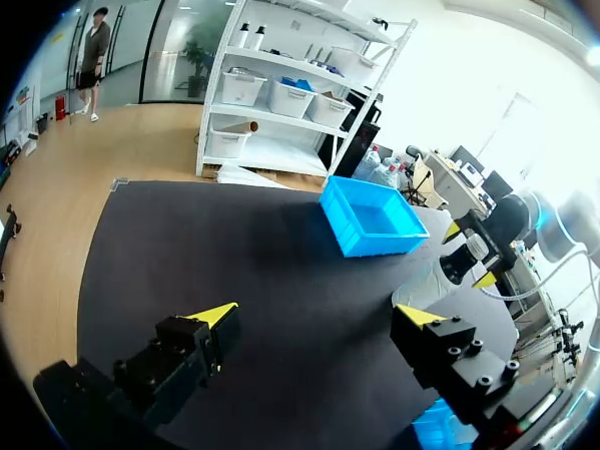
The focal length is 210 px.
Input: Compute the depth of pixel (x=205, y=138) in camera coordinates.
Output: About 1.35 m.
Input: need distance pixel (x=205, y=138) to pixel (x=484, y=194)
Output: About 3.12 m.
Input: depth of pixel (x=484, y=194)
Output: About 1.93 m.
